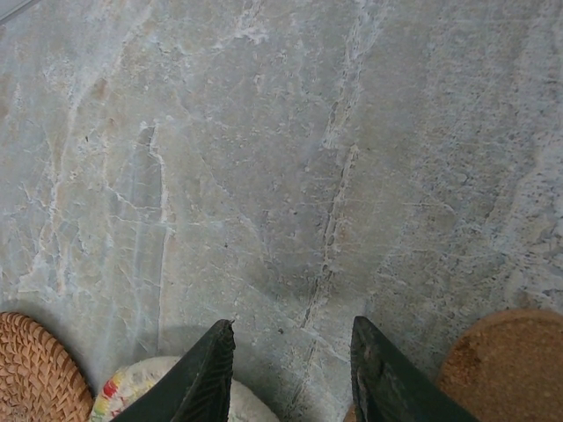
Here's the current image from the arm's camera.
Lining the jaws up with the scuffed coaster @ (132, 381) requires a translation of 6 cm left and 4 cm down.
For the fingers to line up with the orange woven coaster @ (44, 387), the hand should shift 11 cm left.
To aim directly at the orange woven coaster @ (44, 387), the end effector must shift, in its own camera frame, down.
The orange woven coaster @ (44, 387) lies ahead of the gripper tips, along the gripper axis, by 3 cm.
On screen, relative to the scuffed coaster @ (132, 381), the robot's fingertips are higher.
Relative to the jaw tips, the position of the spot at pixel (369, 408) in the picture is lower.
